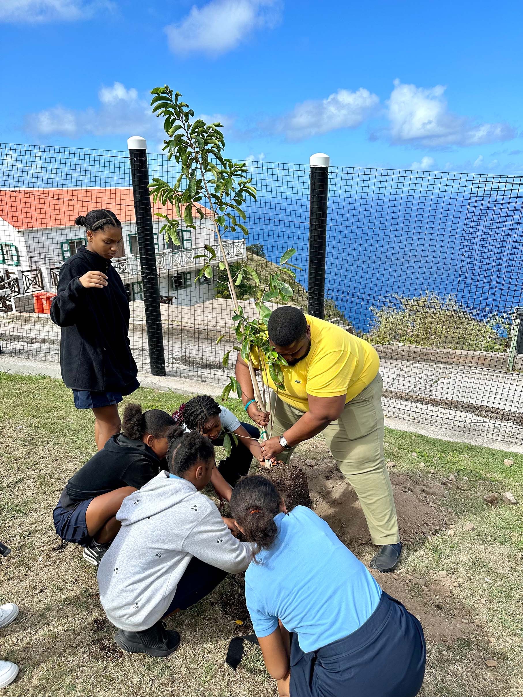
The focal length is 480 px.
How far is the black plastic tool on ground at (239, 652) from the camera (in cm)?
235.2
